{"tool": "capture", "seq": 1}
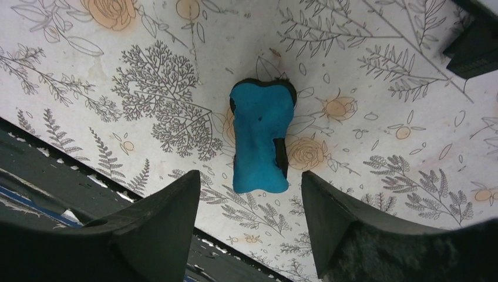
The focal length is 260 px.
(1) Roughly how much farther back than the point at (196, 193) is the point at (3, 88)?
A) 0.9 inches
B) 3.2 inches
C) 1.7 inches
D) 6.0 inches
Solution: A
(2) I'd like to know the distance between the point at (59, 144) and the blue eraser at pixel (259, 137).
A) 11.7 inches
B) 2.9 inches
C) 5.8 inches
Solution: C
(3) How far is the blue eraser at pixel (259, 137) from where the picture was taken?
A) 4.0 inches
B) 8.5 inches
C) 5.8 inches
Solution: C
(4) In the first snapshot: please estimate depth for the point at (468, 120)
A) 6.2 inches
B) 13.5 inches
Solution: A
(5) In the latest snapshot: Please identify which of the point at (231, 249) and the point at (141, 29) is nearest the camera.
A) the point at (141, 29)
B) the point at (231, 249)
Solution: A
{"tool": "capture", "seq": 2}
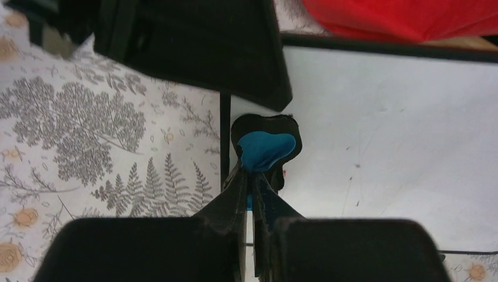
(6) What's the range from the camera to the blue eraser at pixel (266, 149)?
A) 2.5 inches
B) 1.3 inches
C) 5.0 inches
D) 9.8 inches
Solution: C
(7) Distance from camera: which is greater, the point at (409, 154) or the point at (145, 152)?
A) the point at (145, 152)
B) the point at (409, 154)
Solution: A
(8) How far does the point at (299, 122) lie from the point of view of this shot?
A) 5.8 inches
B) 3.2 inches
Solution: A
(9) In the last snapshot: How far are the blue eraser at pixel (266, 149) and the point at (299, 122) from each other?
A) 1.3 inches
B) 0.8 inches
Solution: A
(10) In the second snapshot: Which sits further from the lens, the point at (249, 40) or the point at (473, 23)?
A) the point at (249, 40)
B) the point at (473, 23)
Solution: B
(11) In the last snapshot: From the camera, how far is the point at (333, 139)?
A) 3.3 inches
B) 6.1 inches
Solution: B
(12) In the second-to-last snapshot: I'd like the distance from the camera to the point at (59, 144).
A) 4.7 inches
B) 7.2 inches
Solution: B
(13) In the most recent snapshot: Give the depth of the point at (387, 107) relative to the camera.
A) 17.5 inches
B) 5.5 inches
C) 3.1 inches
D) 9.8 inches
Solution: B
